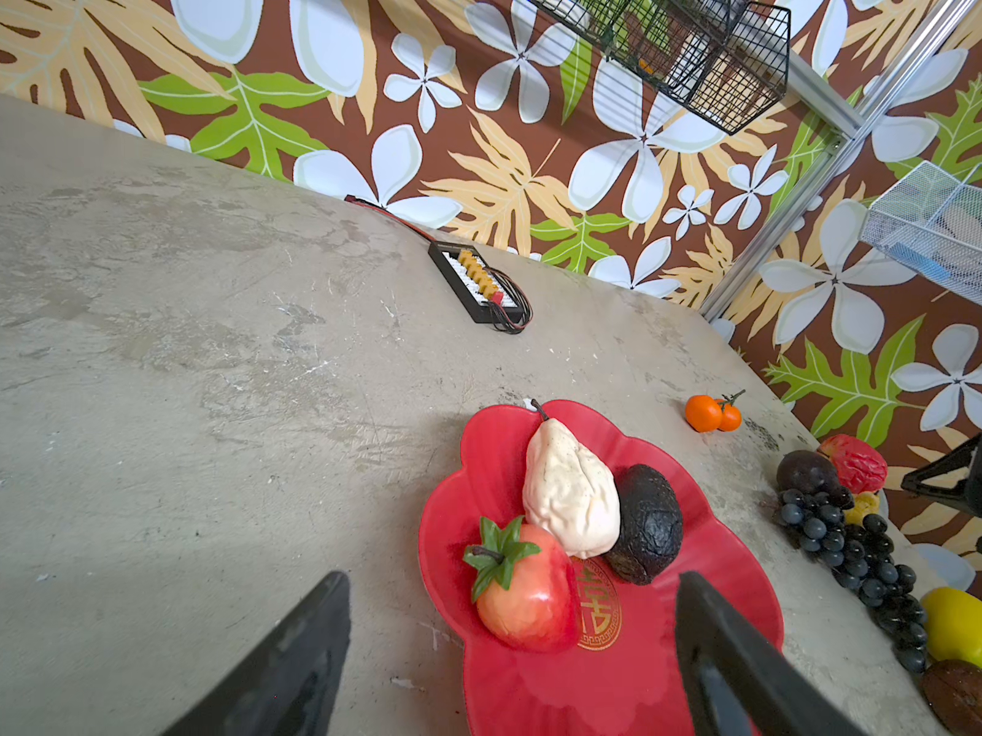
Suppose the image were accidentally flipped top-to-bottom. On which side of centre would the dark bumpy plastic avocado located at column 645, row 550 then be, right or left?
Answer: right
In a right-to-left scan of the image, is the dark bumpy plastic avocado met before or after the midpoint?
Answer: before
